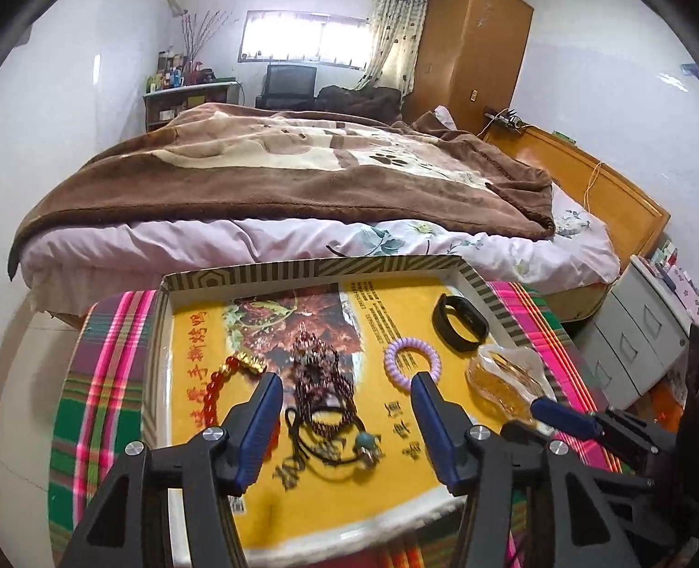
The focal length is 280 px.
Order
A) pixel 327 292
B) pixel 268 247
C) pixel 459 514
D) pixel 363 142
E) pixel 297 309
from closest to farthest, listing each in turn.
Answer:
pixel 459 514 → pixel 297 309 → pixel 327 292 → pixel 268 247 → pixel 363 142

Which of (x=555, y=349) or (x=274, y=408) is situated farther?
(x=555, y=349)

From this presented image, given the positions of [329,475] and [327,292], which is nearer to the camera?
[329,475]

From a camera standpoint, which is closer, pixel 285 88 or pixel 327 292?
pixel 327 292

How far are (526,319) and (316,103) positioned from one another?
2337mm

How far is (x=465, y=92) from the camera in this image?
5.057 feet

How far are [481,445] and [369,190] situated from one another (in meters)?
0.667

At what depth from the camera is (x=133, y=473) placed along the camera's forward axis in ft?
0.157

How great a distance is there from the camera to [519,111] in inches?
59.47

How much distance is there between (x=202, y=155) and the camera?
1.981 ft

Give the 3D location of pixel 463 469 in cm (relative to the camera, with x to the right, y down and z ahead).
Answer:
(3.2, 5.1, 6.2)

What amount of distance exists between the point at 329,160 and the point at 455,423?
31.52 inches

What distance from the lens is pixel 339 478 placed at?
15.1 centimetres

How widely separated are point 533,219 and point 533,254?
288 mm

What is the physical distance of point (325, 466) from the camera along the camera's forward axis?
156 mm

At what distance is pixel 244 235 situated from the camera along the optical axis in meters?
0.436

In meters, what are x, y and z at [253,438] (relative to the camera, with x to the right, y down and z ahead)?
(-0.031, 0.049, 0.077)

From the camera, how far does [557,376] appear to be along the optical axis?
25.0 cm

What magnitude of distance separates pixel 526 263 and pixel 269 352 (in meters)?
0.641

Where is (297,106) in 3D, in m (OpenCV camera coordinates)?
(-0.426, -1.500, 2.005)

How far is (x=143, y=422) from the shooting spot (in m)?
0.121

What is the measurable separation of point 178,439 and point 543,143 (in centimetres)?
201.4

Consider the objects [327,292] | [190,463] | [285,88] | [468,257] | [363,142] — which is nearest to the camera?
[190,463]
